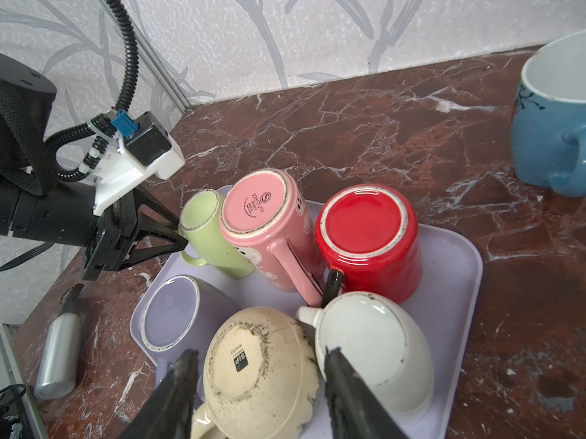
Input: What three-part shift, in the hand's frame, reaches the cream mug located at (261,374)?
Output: 0 cm to the right, 9 cm down and 5 cm forward
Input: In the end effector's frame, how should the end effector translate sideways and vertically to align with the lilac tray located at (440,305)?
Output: 17 cm to the right and 8 cm down
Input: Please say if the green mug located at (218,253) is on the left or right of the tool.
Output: left
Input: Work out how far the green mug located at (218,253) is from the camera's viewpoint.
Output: 30 cm
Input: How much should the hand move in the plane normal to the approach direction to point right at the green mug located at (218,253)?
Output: 4 cm to the left and 8 cm down
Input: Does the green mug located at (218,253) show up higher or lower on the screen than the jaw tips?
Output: higher
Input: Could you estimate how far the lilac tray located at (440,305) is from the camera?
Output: 23 cm
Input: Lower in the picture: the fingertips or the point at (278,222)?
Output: the fingertips
